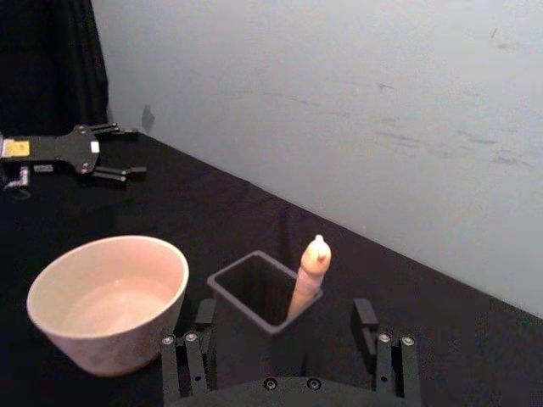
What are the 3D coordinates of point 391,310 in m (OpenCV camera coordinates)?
(0.138, 0.121, 0.376)

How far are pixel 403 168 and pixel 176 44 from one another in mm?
515

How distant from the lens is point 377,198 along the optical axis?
481 millimetres

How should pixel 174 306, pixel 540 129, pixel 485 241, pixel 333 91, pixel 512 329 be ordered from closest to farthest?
pixel 174 306
pixel 540 129
pixel 512 329
pixel 485 241
pixel 333 91

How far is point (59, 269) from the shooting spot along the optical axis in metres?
0.308

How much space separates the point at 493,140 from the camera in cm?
36.3

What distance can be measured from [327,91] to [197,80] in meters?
0.309

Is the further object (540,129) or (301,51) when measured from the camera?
(301,51)

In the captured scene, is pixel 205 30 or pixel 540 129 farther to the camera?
pixel 205 30

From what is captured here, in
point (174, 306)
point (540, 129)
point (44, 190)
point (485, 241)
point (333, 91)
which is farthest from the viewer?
point (44, 190)

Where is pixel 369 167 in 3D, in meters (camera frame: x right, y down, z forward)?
(0.141, -0.052, 0.474)

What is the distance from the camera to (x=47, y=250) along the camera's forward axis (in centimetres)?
42.8

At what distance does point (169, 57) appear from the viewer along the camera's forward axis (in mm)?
704

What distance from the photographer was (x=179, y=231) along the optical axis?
490 mm

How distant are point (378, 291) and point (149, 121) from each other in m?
0.696

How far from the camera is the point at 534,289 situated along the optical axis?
0.384 meters

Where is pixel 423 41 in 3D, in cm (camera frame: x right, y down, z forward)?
(17.5, -18.6, 37.8)

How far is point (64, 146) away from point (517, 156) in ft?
1.664

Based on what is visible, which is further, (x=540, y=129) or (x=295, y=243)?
(x=295, y=243)

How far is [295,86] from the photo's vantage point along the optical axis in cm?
51.4

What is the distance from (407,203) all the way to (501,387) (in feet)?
0.742

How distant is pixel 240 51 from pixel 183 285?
0.433 metres

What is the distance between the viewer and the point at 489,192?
1.253ft
